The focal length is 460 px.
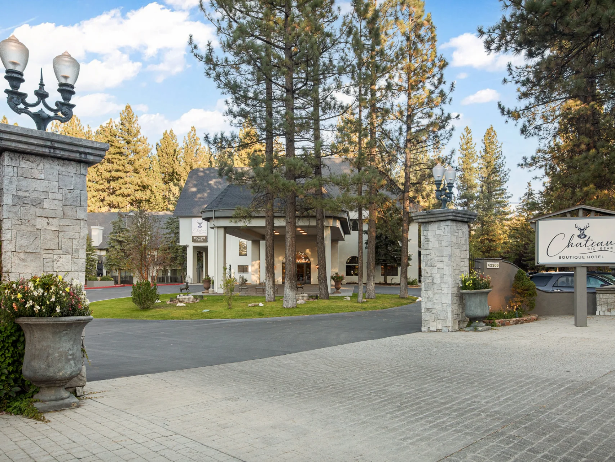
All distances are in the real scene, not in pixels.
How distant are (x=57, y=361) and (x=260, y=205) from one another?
16.1m

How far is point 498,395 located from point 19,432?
221 inches

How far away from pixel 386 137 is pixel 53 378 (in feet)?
67.4

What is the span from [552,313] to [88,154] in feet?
50.3

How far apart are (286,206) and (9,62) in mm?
16135

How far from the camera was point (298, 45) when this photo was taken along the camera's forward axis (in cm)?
1891

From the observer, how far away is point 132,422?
198 inches

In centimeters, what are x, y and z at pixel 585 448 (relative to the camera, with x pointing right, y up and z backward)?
(253, -197, -411)

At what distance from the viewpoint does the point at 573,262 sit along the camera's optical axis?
1283 centimetres

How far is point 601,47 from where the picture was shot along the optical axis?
8275 mm

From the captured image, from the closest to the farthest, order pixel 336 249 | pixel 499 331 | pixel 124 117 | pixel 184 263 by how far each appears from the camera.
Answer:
pixel 499 331
pixel 336 249
pixel 184 263
pixel 124 117

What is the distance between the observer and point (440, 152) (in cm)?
2620

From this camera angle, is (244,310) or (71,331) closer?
(71,331)

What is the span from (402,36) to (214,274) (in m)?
18.0

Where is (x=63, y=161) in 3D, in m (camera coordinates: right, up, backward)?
(-3.31, 0.94, -6.22)

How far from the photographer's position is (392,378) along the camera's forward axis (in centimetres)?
704

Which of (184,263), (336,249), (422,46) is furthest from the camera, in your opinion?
(184,263)

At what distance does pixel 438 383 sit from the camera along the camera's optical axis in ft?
21.8

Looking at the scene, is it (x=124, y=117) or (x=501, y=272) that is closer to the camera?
(x=501, y=272)

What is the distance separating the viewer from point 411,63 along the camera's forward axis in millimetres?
23673

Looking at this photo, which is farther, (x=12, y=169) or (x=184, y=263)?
(x=184, y=263)

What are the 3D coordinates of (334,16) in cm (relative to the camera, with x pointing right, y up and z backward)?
(122, 952, -2026)

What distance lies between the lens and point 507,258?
1607 inches
